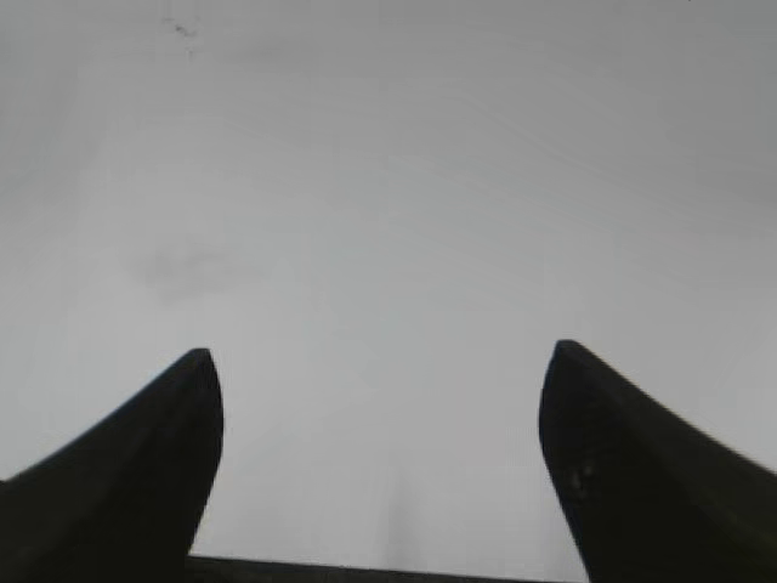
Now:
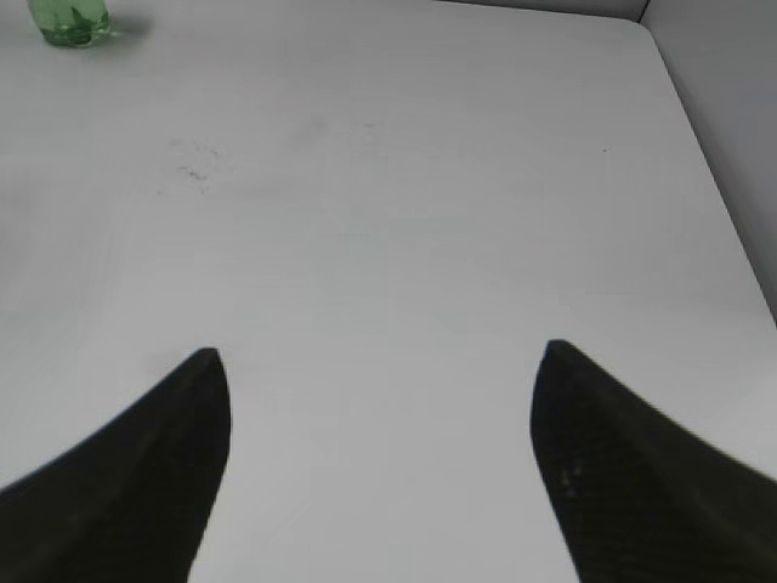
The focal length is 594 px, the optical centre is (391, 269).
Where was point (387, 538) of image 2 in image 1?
[400, 455]
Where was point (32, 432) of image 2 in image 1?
[19, 329]
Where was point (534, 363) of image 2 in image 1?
[572, 270]
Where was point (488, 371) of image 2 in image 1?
[519, 277]
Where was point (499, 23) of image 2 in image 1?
out of view
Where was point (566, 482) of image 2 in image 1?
on the gripper
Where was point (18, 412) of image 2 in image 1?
[3, 305]
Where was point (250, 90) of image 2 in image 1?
out of view
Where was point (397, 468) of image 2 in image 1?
[413, 382]
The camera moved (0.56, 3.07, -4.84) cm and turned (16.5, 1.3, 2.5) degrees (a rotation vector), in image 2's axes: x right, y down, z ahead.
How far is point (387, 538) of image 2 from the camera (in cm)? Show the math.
Same point in image 1: (400, 455)
Lens distortion: small
With the camera's turn undone = (400, 455) rotated by (-16.5, -1.3, -2.5) degrees = (400, 667)
Parallax in y = 667 - 538 = 129 px
Pixels from centre = 667 - 269 = 398 px
Depth = (focal length * move down - pixels from centre * move ahead) / parallax = (594 * 3.07 - 398 * (-4.84)) / 129 = (1823.58 - (-1926.32)) / 129 = 3749.9 / 129 = 29.1 cm
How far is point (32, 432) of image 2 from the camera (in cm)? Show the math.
Same point in image 1: (19, 329)
Lens distortion: small
With the camera's turn undone = (19, 329) rotated by (-16.5, -1.3, -2.5) degrees = (-24, 533)
Parallax in y = 533 - 432 = 101 px
Pixels from centre = 533 - 269 = 264 px
Depth = (focal length * move down - pixels from centre * move ahead) / parallax = (594 * 3.07 - 264 * (-4.84)) / 101 = (1823.58 - (-1277.76)) / 101 = 3101.34 / 101 = 30.7 cm
